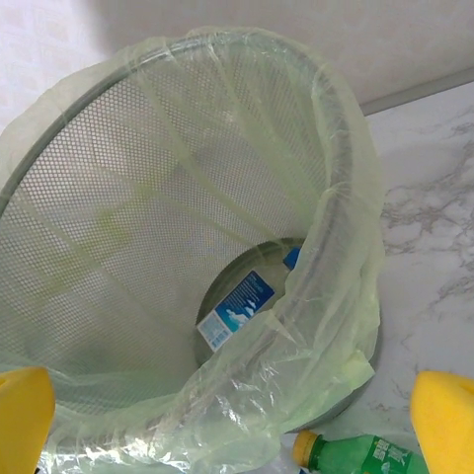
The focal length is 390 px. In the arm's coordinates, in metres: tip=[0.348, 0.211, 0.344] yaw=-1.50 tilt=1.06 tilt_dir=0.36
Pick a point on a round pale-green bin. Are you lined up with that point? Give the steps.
Round pale-green bin: pixel (349, 169)
Spot straight below the gripper: (396, 455)
Offset right in the image ≈ 0.033 m (as if seen from straight overhead; perspective puts the point's pixel left of the landing spot)
Offset up in the image ≈ 0.093 m
Image right, in the arm's axes = (cos(yaw), sin(yaw)) = (cos(-1.50), sin(-1.50)) = (0.071, -0.997)
Image up, in the arm's axes = (-sin(yaw), cos(yaw)) = (0.997, 0.071)
Move = offset right × image right + offset up × image up = 0.033 × (0.071, -0.997) + 0.093 × (0.997, 0.071) = (0.095, -0.026) m
Goal = tip + move = (0.348, 0.211) + (0.095, -0.026) = (0.443, 0.185) m
Length of the move = √(0.095² + (-0.026)²) = 0.098 m
Lined up (within 0.02 m)? 0.098 ≥ 0.02, so no
